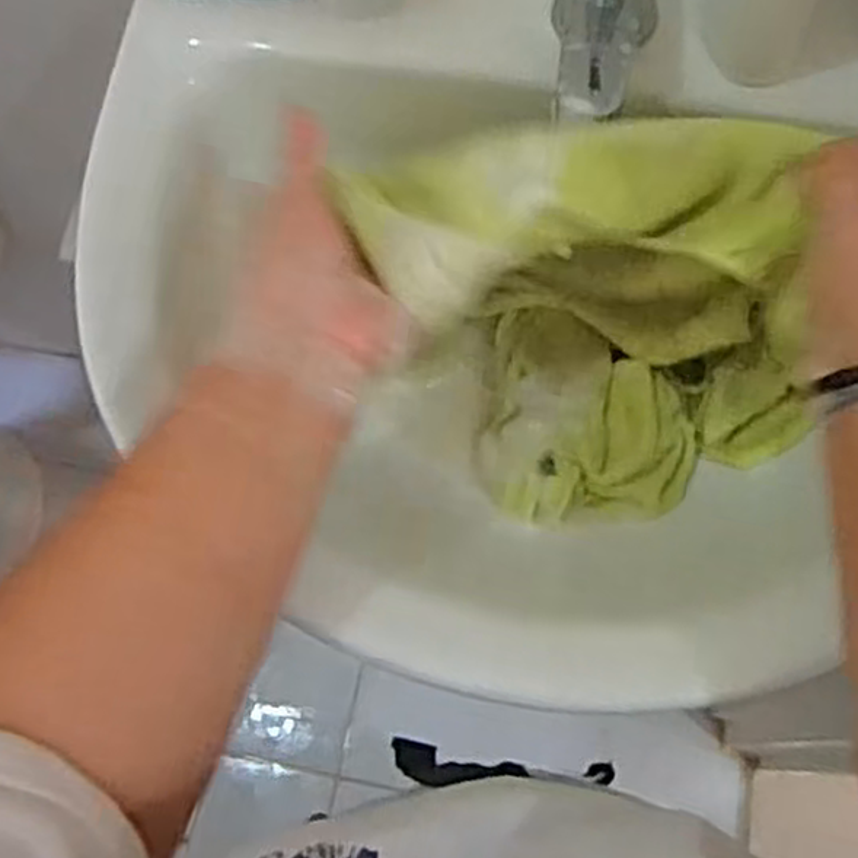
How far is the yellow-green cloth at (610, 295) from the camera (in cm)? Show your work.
Opposite edges: (338, 209), (802, 209)
True size ~ 21.2 cm
Apparent size = 802 - 338 = 464 px
Focal length ~ 1020 px
Depth = focal length * true size / apparent size = 1020 * 21.2 / 464 = 46.6 cm
